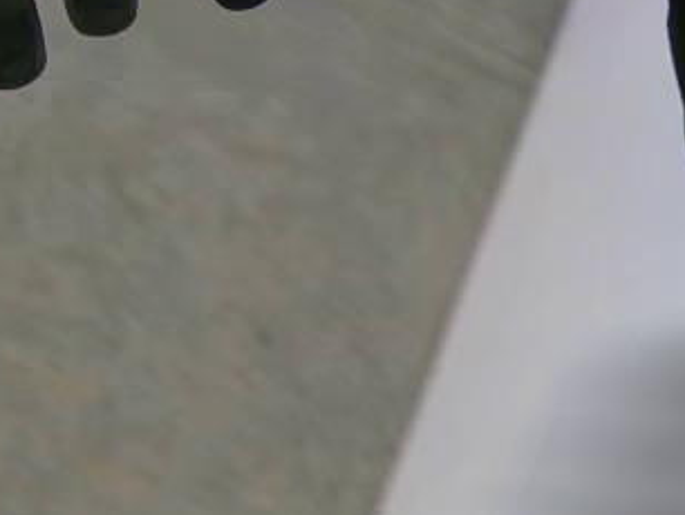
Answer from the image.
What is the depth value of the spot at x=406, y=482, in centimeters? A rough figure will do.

48 cm

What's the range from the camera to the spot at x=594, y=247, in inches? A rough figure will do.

16 in

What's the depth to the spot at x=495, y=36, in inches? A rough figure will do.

22 in

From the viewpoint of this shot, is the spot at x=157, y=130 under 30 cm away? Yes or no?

no

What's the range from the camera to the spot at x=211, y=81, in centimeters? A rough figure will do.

51 cm

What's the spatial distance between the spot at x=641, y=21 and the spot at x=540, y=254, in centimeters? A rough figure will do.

12 cm

